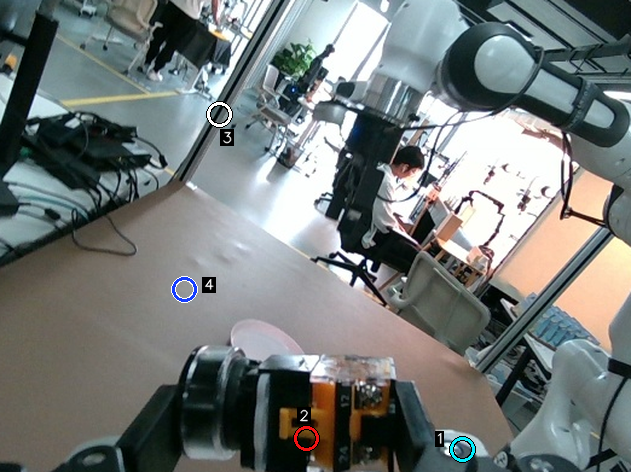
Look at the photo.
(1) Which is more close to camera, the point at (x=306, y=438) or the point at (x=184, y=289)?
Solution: Closer: the point at (x=306, y=438)
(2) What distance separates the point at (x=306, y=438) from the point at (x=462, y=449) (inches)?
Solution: roughly 1.7 inches
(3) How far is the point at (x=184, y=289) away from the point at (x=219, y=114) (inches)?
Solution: Approximately 25.4 inches.
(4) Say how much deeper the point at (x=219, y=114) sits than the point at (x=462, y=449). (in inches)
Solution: Just about 52.5 inches.
